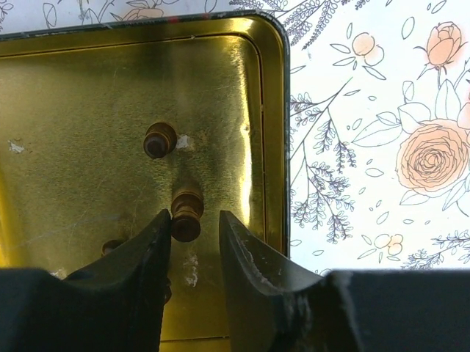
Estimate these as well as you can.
Q1. Distance from the end of the fingers to the gold tin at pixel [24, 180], please. No need to be exact.
A1. The fingertips are 92 millimeters from the gold tin.

